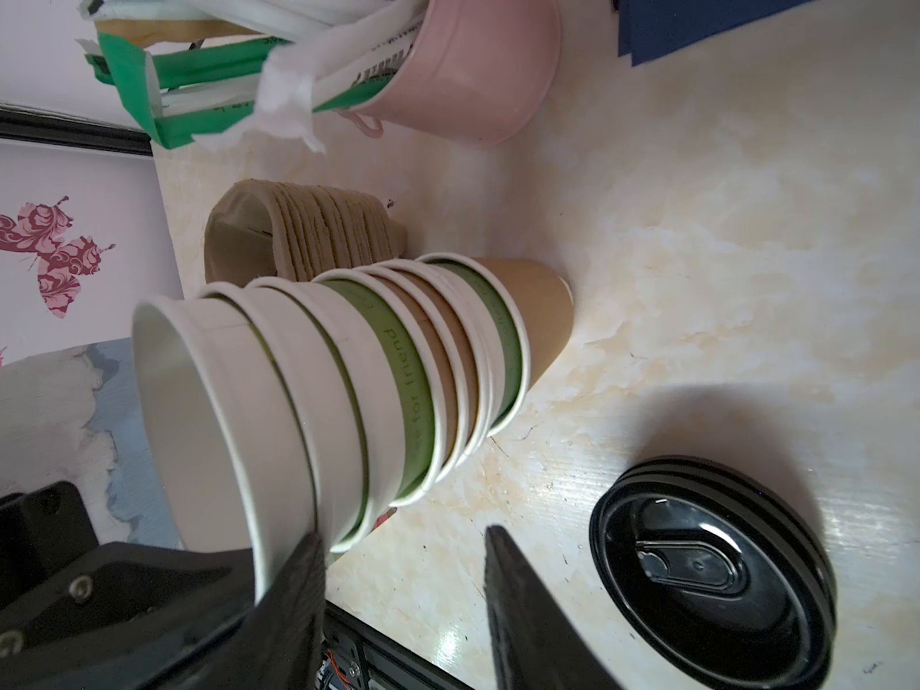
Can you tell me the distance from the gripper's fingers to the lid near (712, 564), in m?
0.180 m
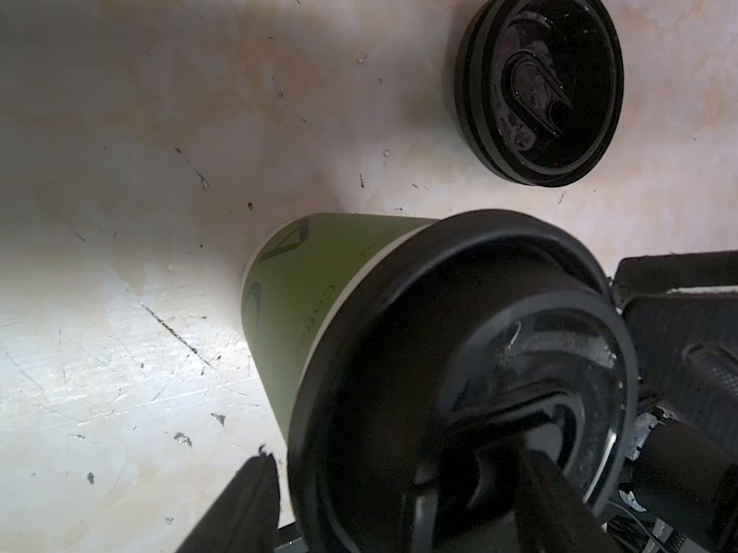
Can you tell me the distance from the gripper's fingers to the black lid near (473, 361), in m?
0.032 m
